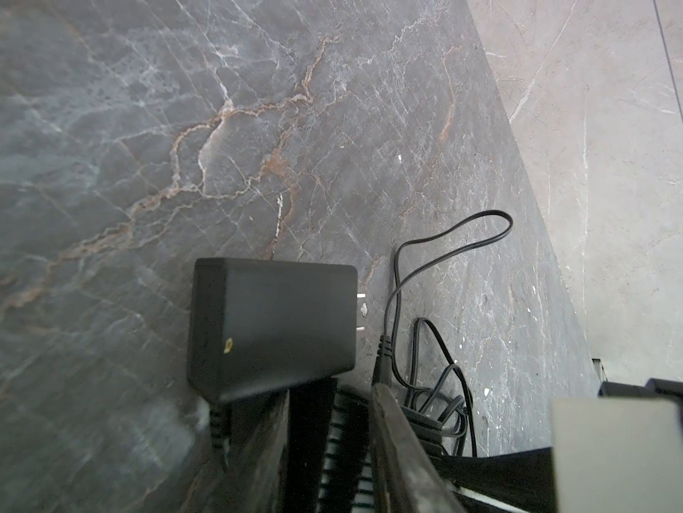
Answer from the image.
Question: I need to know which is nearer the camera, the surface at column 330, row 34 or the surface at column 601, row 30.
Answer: the surface at column 330, row 34

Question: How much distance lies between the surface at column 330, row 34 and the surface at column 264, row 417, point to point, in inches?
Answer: ~7.4 inches

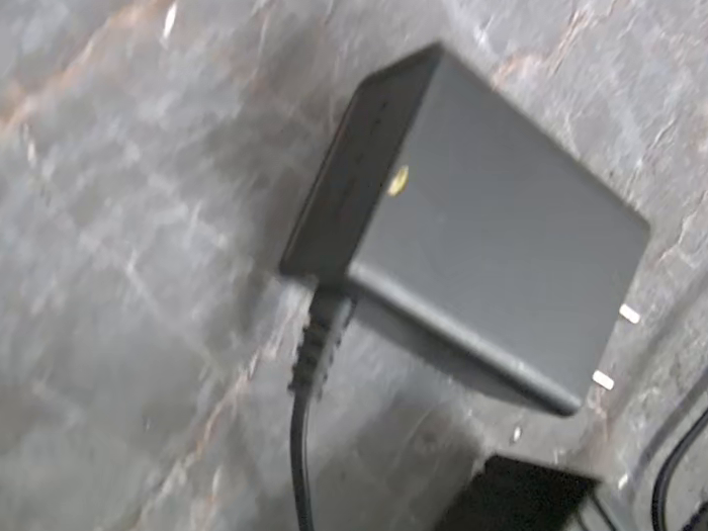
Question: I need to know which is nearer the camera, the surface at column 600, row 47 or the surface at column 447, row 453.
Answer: the surface at column 447, row 453

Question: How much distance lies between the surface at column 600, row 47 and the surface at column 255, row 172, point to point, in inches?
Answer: ~3.4 inches

